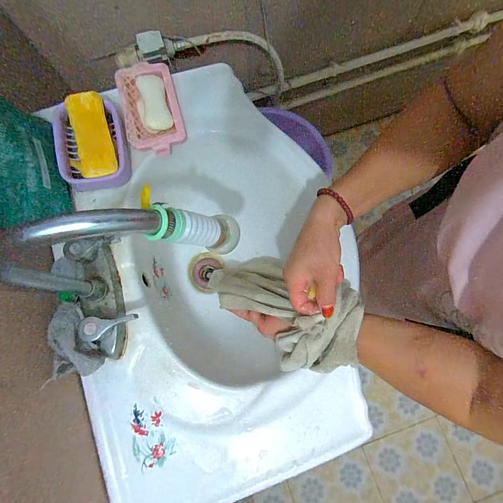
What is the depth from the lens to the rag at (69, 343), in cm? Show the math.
Edge pixels: (61, 302), (61, 376)
Actual size across the view ≈ 8.9 cm
Size in the image = 376 − 302 = 74 px
Focal length ≈ 290 px
Depth = focal length × actual size / size in the image = 290 × 8.9 / 74 = 34.9 cm
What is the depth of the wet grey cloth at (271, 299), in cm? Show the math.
Edge pixels: (208, 282), (359, 331)
Actual size across the view ≈ 22.4 cm
Size in the image = √((359 − 208)² + (331 − 282)²) = 159 px
Depth = focal length × actual size / size in the image = 290 × 22.4 / 159 = 40.9 cm
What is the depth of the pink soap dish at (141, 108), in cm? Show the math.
Edge pixels: (139, 62), (162, 154)
Actual size across the view ≈ 14.4 cm
Size in the image = √((162 − 139)² + (154 − 62)²) = 95 px
Depth = focal length × actual size / size in the image = 290 × 14.4 / 95 = 44.0 cm
